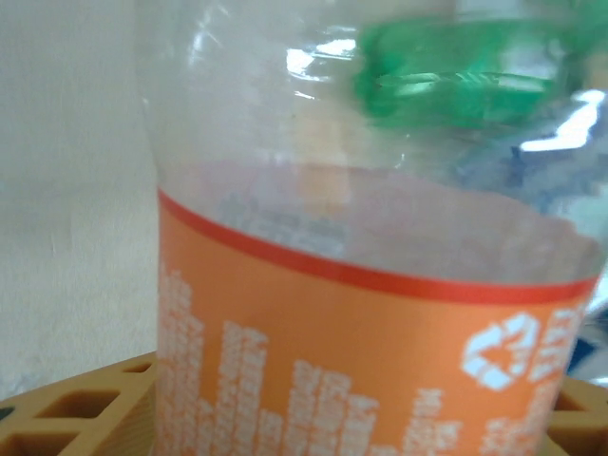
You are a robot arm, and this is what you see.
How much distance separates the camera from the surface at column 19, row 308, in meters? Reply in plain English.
The surface at column 19, row 308 sits about 0.195 m away.

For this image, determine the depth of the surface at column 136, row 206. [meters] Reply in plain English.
0.209 m.

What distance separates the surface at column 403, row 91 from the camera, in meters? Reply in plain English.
I'd say 0.206 m.

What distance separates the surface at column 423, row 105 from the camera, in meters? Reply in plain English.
I'd say 0.209 m.

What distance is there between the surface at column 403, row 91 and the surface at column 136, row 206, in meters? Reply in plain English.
roughly 0.164 m

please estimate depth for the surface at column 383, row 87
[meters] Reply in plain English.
Estimated at 0.208 m.

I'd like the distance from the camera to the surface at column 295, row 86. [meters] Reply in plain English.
Estimated at 0.222 m.

